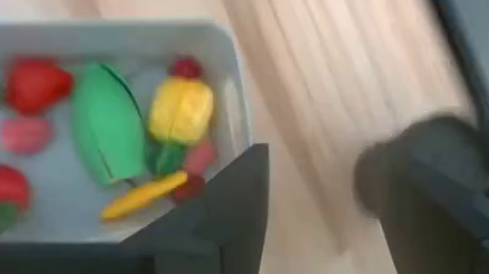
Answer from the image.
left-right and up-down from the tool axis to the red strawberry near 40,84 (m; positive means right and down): -0.185, 0.038
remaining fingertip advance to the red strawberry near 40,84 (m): 0.162
